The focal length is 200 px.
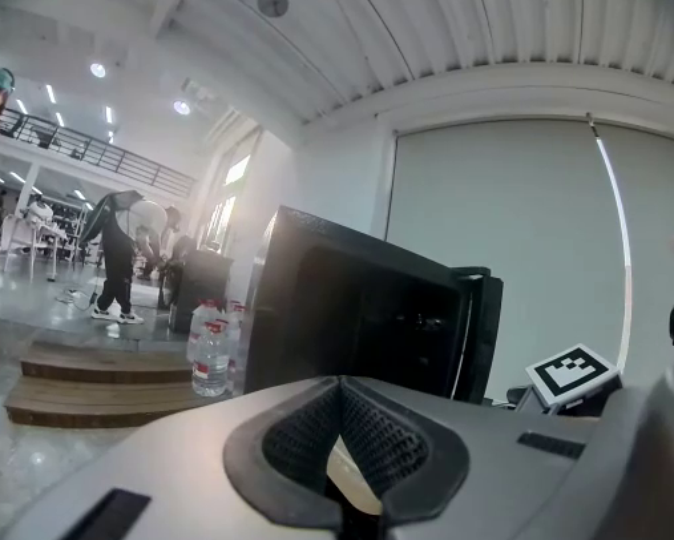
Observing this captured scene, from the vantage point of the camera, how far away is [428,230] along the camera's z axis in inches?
59.46

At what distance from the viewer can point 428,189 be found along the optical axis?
1584 mm

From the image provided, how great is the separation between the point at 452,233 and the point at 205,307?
210.7cm

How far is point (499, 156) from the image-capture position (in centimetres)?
127.2

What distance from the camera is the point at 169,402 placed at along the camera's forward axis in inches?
37.12

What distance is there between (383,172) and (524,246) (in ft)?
4.251

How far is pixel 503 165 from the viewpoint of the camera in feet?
4.082

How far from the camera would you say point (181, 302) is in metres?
1.833

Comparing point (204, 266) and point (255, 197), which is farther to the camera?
point (255, 197)

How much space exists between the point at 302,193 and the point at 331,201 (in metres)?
0.497

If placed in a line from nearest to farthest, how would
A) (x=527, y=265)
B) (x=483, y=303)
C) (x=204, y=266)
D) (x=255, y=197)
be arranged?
1. (x=483, y=303)
2. (x=527, y=265)
3. (x=204, y=266)
4. (x=255, y=197)

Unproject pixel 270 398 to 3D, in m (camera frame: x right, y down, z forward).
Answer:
(-0.031, 0.059, 0.080)

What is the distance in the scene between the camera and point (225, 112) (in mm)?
3265

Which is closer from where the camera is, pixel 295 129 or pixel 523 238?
pixel 523 238

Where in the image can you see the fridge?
(351,321)

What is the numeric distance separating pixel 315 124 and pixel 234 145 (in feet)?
8.949

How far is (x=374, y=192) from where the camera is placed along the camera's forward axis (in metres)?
1.643

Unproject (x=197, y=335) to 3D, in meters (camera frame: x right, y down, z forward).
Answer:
(-1.125, 0.520, 1.390)
